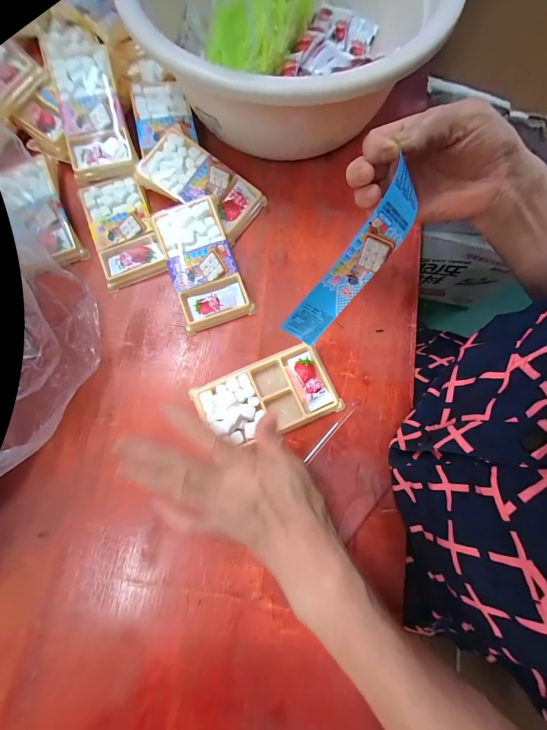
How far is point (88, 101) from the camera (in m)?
0.323
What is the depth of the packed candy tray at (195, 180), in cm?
33.5
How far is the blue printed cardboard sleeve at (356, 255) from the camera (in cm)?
22.8
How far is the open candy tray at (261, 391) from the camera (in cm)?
28.7
